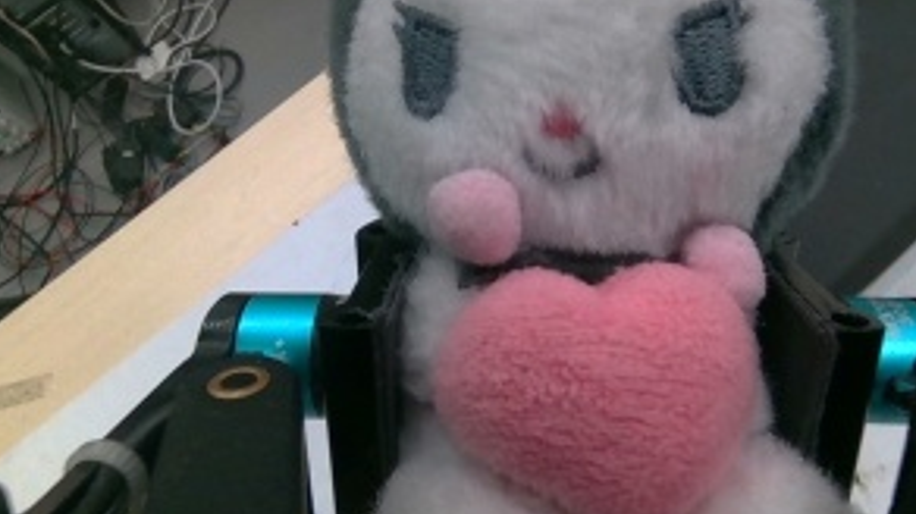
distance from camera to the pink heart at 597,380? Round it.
About 5 cm
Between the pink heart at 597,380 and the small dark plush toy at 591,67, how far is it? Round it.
About 3 cm
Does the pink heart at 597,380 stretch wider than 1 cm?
Yes
